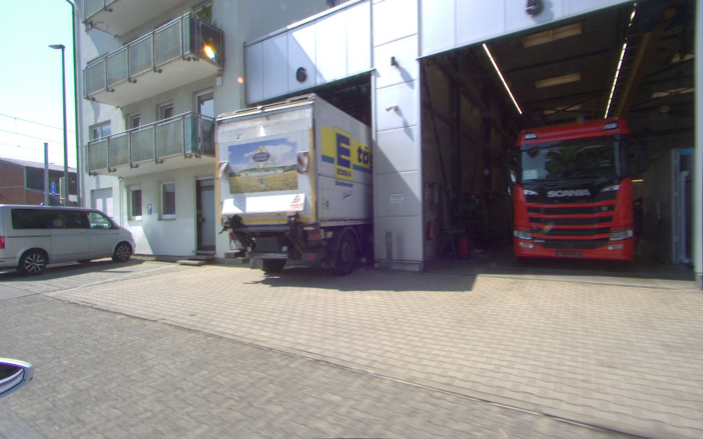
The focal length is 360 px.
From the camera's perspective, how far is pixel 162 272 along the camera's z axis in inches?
393

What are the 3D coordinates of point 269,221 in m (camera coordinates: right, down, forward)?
(-1.70, -0.10, 7.44)

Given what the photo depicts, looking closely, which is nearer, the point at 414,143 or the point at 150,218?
the point at 414,143

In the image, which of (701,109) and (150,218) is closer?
(701,109)

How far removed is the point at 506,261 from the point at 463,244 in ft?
4.32

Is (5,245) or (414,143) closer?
(414,143)

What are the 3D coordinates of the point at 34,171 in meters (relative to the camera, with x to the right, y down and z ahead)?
(-34.59, -5.77, 39.17)

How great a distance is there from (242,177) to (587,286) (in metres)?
7.03

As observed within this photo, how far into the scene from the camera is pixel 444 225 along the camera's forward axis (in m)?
11.6

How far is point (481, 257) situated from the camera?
11532 mm

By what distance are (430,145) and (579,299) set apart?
6974 millimetres

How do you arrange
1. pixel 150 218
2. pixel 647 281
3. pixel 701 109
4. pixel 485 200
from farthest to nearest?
pixel 485 200 → pixel 150 218 → pixel 647 281 → pixel 701 109

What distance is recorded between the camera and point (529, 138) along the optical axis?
343 inches

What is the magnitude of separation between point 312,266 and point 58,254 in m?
7.72

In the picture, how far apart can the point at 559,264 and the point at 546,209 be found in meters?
2.27

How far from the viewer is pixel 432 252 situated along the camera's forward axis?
36.8 ft

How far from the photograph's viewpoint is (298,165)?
7023mm

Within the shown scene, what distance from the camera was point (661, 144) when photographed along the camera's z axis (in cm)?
2270

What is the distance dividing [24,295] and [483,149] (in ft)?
56.4

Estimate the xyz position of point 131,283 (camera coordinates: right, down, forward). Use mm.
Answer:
(-5186, 1305, 8464)

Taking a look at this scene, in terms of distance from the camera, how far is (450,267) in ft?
29.8

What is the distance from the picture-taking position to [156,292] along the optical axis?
7.17m

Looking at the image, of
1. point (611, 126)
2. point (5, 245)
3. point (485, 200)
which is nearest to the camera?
point (611, 126)
